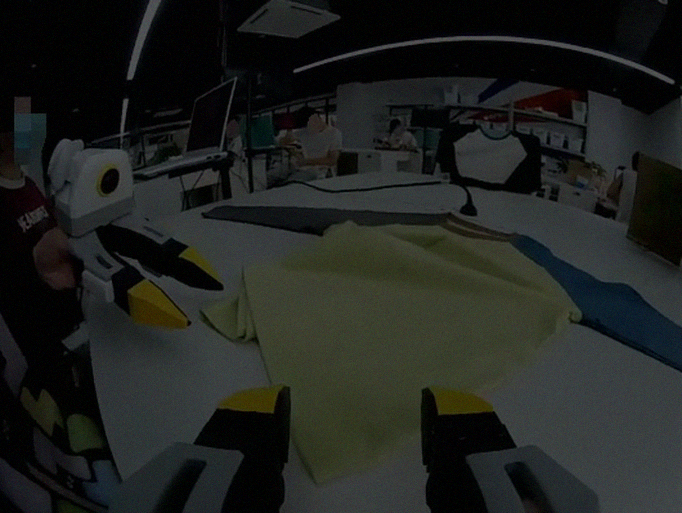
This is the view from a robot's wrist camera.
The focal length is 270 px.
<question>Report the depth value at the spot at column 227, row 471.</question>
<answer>Depth: 4.6 centimetres.</answer>
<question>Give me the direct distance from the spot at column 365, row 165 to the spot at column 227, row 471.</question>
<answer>Approximately 374.1 centimetres.</answer>
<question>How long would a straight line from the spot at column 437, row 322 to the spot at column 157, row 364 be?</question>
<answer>20.9 centimetres</answer>
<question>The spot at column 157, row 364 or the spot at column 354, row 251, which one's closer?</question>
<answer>The spot at column 157, row 364, by the look of it.</answer>
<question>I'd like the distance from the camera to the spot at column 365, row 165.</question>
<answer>354.1 centimetres, roughly.</answer>
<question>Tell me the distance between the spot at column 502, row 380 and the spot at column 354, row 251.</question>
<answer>It's about 18.4 centimetres.</answer>
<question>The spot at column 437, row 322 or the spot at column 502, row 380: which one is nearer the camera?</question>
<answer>The spot at column 502, row 380 is in front.</answer>
